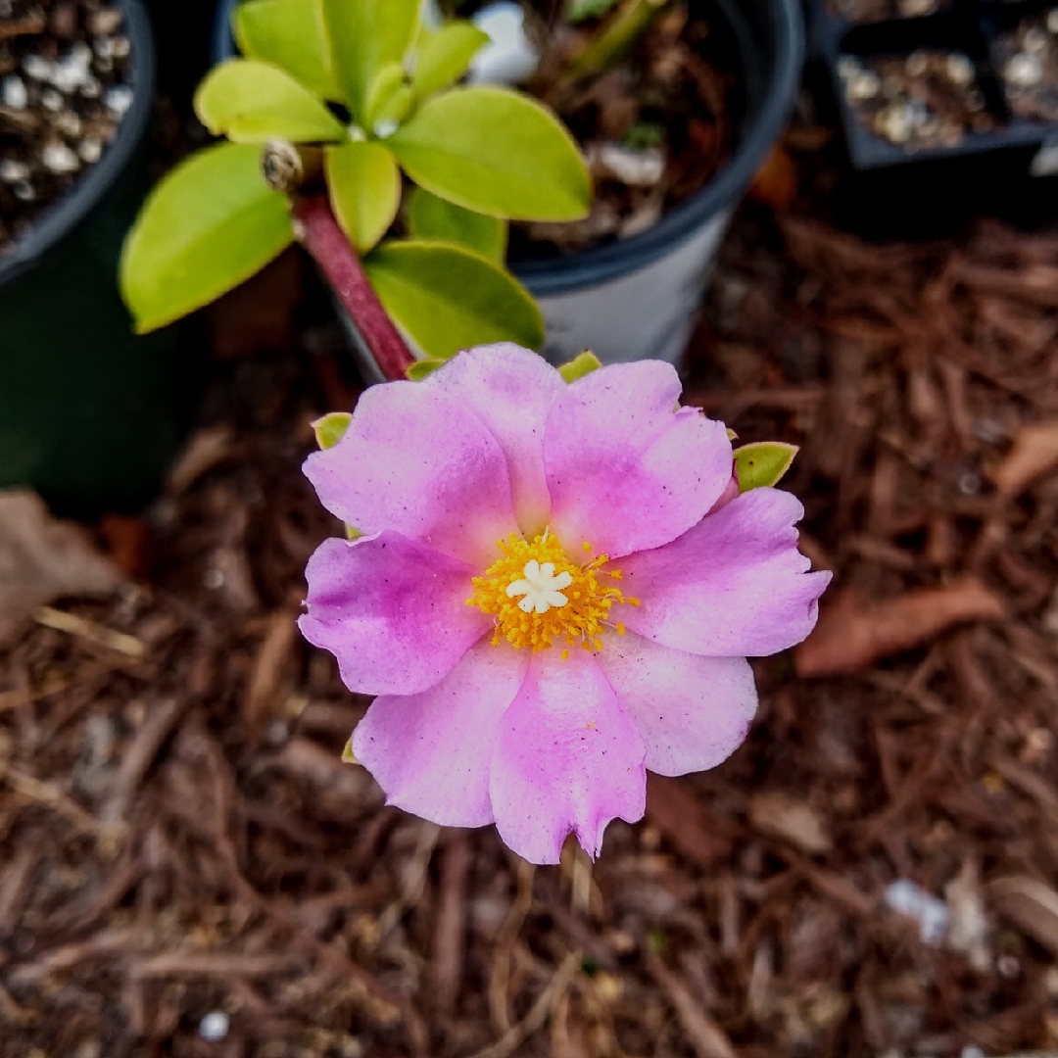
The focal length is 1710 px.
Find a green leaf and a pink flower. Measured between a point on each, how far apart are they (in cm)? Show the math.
Green leaf: pixel (494, 156), depth ≈ 19.2 cm
Pink flower: pixel (542, 586), depth ≈ 16.2 cm
Difference across the image ≈ 4.8 cm
Depth difference = 19.2 − 16.2 = 3.0 cm
Distance = √(difference across the image² + depth difference²) = √(4.8² + 3.0²) = 5.7 cm
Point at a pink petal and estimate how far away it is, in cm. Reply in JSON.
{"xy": [565, 759], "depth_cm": 16.0}
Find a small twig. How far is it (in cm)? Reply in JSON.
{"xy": [352, 283], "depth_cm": 17.8}
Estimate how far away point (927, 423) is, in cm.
27.8
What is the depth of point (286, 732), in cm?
25.7
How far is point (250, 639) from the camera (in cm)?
26.3
